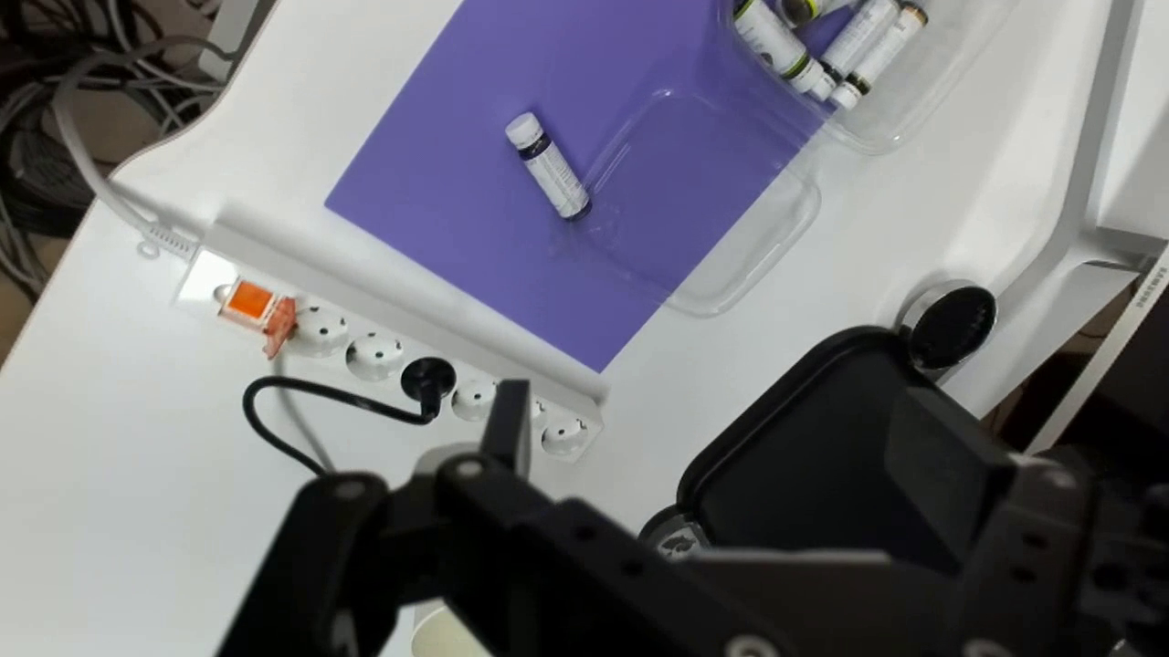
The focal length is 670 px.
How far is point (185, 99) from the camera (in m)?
1.005
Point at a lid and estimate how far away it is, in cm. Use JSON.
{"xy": [525, 129], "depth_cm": 43.4}
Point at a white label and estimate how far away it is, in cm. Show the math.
Position in the image: (558, 181)
Endpoints: (540, 154), (578, 212)
Apparent span = √((578 − 540)² + (212 − 154)²) = 69 px
Actual span ≈ 4.8 cm
Depth = focal length × actual span ÷ apparent span = 670 × 4.8 ÷ 69 = 46.6 cm
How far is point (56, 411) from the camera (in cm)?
46.2
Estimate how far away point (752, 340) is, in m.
0.607
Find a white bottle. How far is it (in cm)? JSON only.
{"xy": [854, 88], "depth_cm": 47.7}
